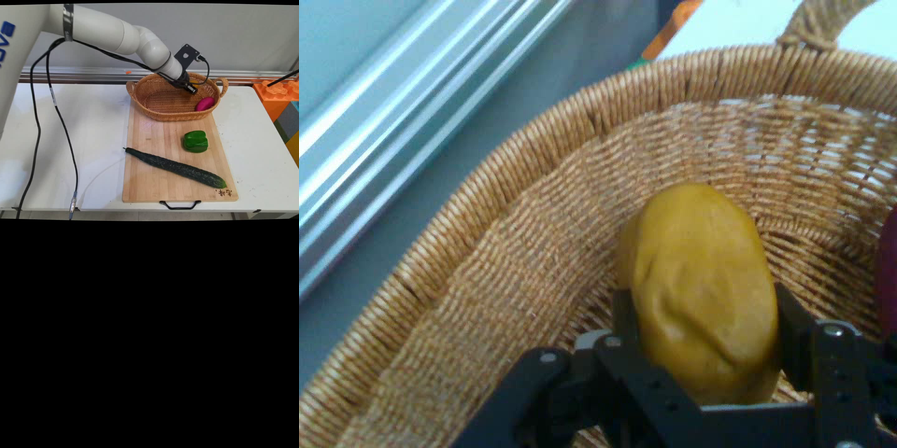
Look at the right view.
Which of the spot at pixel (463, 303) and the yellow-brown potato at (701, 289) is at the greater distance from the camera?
The spot at pixel (463, 303)
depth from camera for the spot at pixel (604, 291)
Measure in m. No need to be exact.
0.26 m
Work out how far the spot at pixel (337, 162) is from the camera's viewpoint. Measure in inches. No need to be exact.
16 in
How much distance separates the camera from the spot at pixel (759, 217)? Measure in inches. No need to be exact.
10 in
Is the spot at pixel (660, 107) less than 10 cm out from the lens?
Nope
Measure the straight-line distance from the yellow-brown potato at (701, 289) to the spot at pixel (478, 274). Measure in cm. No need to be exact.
11 cm
